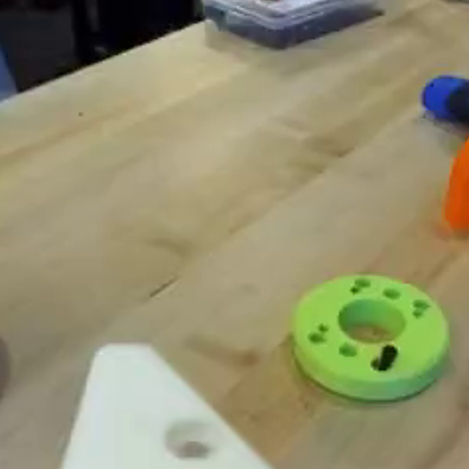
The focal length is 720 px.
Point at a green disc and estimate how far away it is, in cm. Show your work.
Location: (367, 322)
Opposite edges: (294, 338), (448, 338)
Span in pixels = 448 − 294 = 154 px
Physical span ≈ 8.5 cm
Distance from the camera = focal length × physical span / span in pixels = 720 × 8.5 / 154 = 39.7 cm
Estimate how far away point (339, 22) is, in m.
0.844
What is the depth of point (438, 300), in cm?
45.4
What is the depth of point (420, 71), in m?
0.752
